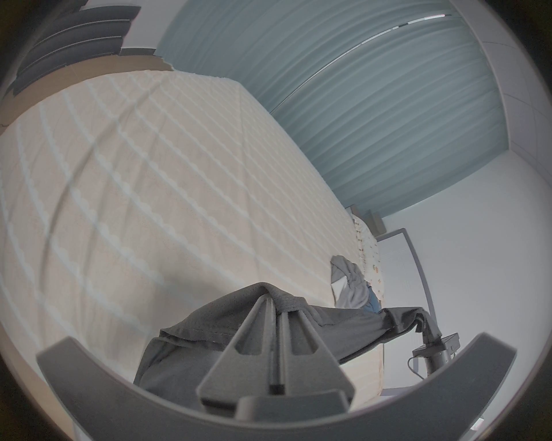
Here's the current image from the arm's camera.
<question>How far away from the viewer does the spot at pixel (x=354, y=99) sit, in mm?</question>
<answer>922 mm</answer>
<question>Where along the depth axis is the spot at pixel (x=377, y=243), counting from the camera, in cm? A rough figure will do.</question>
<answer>143 cm</answer>
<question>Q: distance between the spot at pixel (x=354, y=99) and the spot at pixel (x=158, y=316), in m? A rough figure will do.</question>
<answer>1.60 m</answer>
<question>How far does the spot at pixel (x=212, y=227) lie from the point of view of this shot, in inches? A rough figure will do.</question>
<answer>12 in</answer>
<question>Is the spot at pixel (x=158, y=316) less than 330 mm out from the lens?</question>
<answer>yes</answer>
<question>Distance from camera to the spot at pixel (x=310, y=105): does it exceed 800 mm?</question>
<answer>yes</answer>
